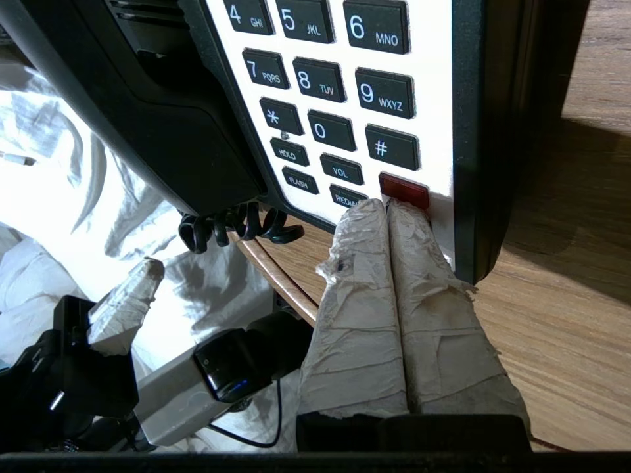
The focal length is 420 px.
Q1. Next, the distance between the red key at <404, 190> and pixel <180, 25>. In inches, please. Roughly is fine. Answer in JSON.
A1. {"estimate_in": 4}

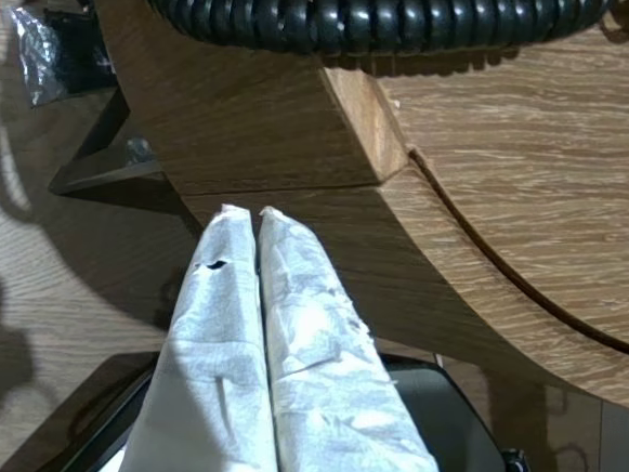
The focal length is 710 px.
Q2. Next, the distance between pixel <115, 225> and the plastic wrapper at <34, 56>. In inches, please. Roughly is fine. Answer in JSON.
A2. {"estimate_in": 9}

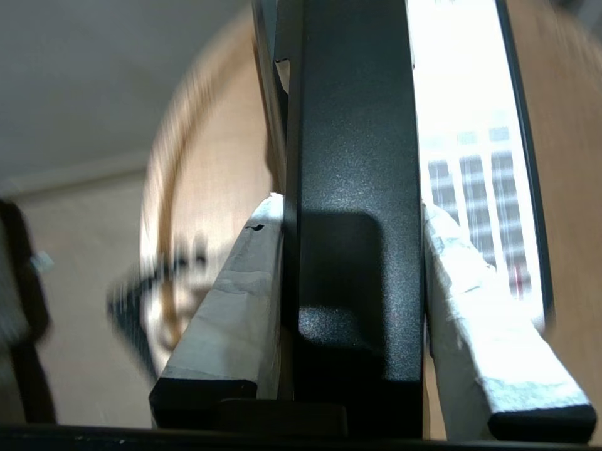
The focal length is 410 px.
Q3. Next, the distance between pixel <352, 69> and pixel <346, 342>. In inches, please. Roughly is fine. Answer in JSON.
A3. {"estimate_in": 3}

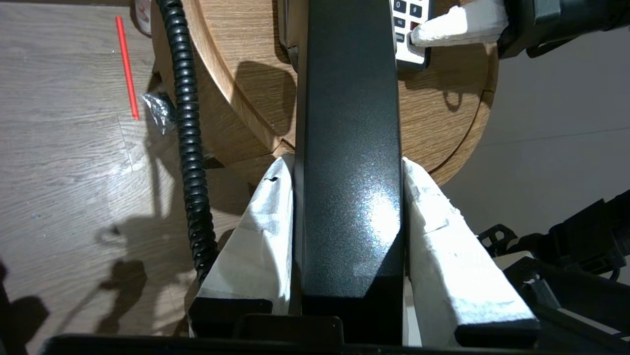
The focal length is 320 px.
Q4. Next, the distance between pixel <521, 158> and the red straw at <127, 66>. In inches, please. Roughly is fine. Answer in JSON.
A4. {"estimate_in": 42}

